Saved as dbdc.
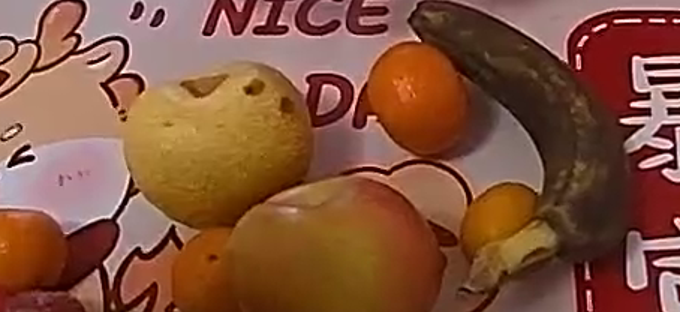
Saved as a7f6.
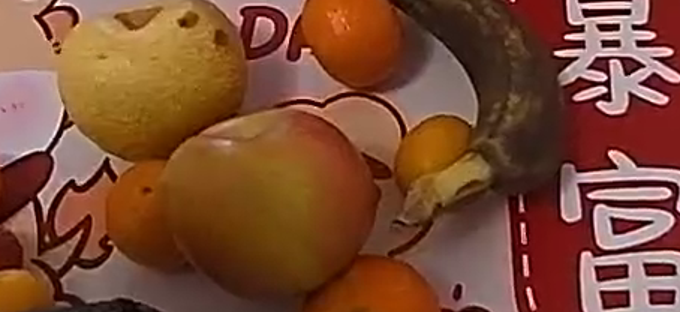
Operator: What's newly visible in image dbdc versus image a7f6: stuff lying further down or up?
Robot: up
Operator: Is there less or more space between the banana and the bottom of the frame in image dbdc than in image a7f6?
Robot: less
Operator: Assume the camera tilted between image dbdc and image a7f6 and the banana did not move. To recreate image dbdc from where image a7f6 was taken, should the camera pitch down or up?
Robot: up
